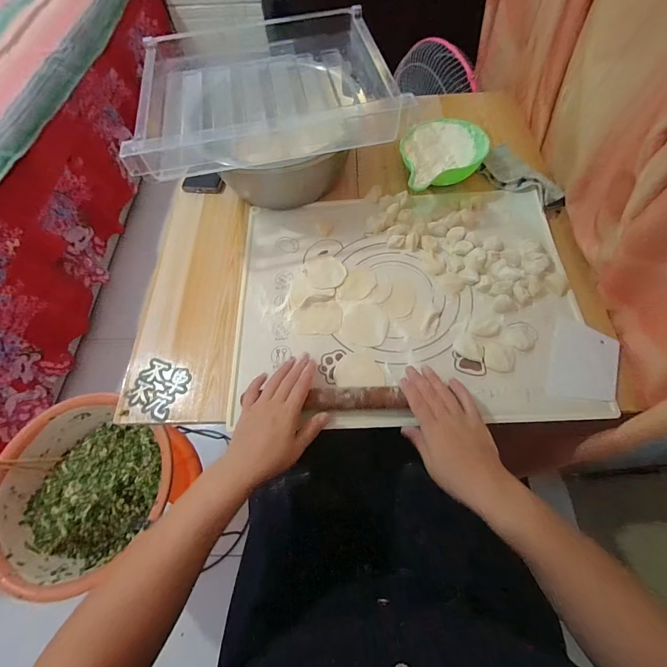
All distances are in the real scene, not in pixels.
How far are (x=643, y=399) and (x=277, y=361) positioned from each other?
47.6cm

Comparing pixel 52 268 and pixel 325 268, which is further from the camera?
pixel 52 268

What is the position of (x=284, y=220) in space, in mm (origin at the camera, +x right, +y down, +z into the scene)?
(-88, -203, 605)

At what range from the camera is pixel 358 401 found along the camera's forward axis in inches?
16.70

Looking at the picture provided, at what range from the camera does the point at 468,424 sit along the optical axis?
0.39 metres

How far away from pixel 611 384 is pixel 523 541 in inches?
10.21

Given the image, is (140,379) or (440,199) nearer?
(140,379)

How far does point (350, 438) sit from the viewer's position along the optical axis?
502 millimetres

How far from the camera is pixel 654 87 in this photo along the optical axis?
40.0 cm

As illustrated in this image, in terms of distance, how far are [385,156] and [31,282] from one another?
0.97 m

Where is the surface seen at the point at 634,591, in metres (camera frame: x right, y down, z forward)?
(0.265, 0.227, 0.297)

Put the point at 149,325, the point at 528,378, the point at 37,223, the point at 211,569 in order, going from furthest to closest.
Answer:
1. the point at 37,223
2. the point at 211,569
3. the point at 149,325
4. the point at 528,378

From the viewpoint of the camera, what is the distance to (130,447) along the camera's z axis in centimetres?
62.1

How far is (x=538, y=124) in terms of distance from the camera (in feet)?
2.12

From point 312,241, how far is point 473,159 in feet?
1.06

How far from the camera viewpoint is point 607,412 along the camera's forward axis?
42.4 centimetres

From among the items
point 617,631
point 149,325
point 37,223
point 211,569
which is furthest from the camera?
point 37,223

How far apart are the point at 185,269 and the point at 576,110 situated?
0.65 meters

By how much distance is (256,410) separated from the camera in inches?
15.80

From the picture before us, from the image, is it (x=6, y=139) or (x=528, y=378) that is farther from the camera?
(x=6, y=139)

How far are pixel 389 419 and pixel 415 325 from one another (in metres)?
0.15

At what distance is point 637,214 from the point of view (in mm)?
381

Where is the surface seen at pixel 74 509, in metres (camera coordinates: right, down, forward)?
(-0.431, 0.292, 0.562)
